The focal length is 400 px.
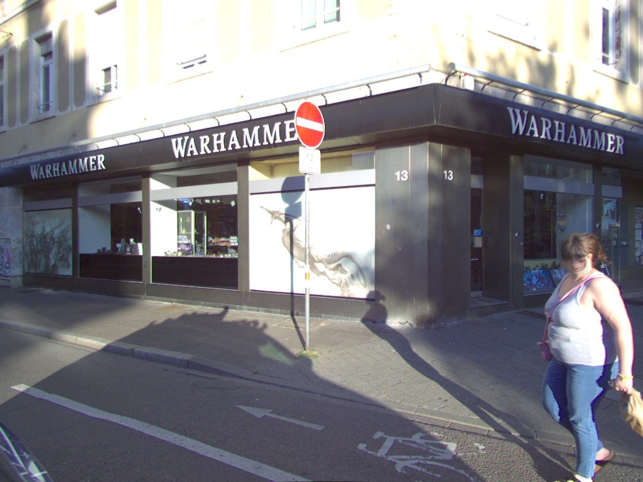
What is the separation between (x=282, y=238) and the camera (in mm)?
7746

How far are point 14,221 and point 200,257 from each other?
849 centimetres

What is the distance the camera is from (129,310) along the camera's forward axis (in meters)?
8.92

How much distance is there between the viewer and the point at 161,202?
1002cm

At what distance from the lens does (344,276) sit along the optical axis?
7068mm

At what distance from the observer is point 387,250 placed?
664cm

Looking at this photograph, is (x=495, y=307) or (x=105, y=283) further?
(x=105, y=283)

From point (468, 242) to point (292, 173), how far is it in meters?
3.85

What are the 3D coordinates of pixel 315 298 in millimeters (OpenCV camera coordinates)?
(-112, 1019, 7362)

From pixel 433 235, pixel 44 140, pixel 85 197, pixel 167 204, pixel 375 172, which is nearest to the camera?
pixel 433 235

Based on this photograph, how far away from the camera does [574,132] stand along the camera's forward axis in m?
7.17

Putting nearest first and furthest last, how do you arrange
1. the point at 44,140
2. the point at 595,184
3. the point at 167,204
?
the point at 595,184, the point at 167,204, the point at 44,140

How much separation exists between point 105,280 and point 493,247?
945cm

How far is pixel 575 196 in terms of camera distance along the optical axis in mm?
8929

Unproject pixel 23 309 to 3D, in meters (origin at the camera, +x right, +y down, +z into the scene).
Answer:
(-6.91, 1.53, 9.35)

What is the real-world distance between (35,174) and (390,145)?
1043 centimetres

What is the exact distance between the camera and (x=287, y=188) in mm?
7601

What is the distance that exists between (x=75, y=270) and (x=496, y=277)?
1081 centimetres

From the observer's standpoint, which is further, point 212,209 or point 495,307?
point 212,209

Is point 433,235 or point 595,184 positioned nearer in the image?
point 433,235

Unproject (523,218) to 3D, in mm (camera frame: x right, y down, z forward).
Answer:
(3724, -404, 7345)

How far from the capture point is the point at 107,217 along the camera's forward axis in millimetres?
12105

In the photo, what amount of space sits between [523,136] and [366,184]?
2.67m
